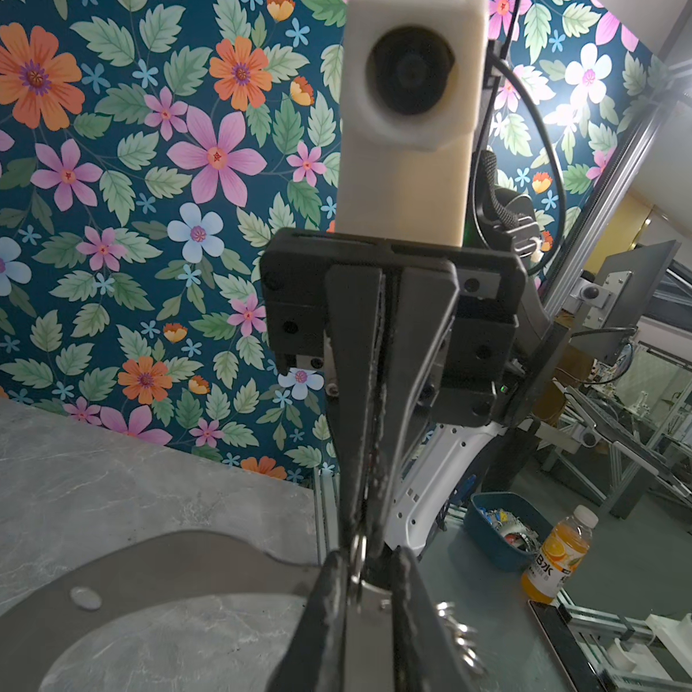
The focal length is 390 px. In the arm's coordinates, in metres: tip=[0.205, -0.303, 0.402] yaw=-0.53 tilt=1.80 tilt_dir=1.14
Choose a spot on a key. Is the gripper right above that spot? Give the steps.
Key: pixel (373, 635)
Where the gripper would land: below the image
Offset right in the image ≈ -0.004 m
Offset up in the image ≈ -0.025 m (as if seen from straight overhead; perspective puts the point's pixel above the landing spot)
Image right, in the arm's axes = (cos(yaw), sin(yaw)) = (cos(-0.53), sin(-0.53)) = (0.863, -0.506)
Image up, in the arm's axes = (-sin(yaw), cos(yaw)) = (0.506, 0.863)
Move = offset right × image right + offset up × image up = -0.004 × (0.863, -0.506) + (-0.025) × (0.506, 0.863) = (-0.016, -0.020) m
Target = tip + move = (0.205, -0.303) + (-0.016, -0.020) = (0.189, -0.323) m
Distance to move = √((-0.016)² + (-0.020)²) = 0.026 m
Lined up (within 0.02 m)? 0.026 ≥ 0.02, so no
